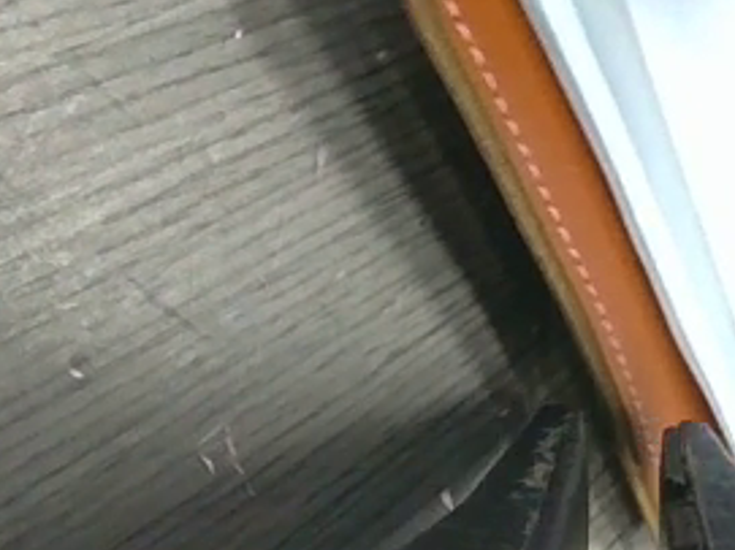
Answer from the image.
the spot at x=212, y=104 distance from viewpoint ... 5 inches.
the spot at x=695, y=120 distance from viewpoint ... 6 inches.
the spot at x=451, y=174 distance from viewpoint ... 6 inches.
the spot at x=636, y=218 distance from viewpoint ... 5 inches.
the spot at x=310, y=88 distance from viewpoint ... 5 inches.
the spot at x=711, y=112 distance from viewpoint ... 6 inches.
